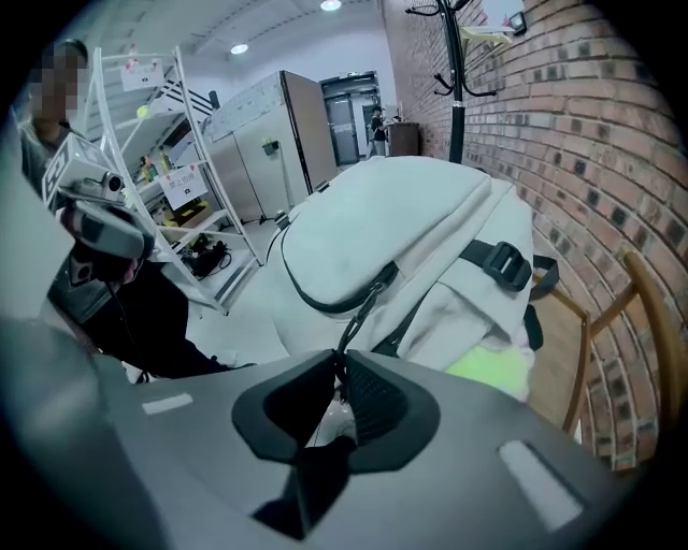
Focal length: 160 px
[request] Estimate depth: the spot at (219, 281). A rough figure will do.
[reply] From the viewpoint of this photo, the spot at (219, 281) is 116 centimeters away.
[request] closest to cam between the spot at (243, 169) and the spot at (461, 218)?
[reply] In the depth comparison of the spot at (243, 169) and the spot at (461, 218), the closer one is the spot at (461, 218).
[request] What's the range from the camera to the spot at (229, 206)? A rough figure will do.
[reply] Relative to the camera, the spot at (229, 206) sits at a depth of 110 centimeters.
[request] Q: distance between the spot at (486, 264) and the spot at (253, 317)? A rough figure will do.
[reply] The spot at (253, 317) lies at a distance from the spot at (486, 264) of about 128 centimeters.
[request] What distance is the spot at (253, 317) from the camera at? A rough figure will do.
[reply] The spot at (253, 317) appears at a camera distance of 107 centimeters.
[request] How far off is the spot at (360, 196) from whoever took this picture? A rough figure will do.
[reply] The spot at (360, 196) has a depth from the camera of 22 centimeters.
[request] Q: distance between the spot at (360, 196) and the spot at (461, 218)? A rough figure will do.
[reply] The 3D distance between the spot at (360, 196) and the spot at (461, 218) comes to 14 centimeters.
